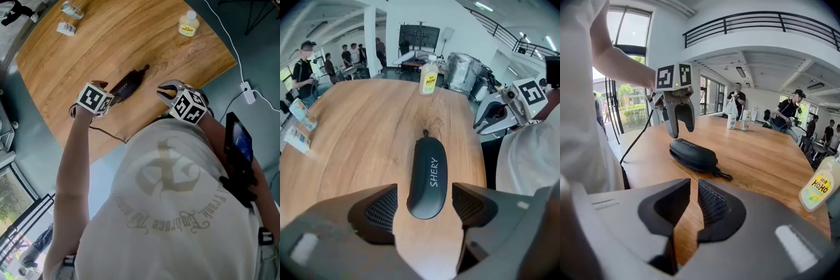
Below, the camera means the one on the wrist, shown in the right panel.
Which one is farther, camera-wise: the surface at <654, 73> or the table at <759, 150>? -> table at <759, 150>
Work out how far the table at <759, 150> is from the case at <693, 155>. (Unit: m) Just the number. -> 0.311
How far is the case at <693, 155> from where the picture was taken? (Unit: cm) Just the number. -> 21.6
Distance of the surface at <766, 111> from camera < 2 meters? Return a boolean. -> false
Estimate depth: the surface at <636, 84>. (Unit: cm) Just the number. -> 18.0
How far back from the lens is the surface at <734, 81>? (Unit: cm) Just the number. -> 434.9
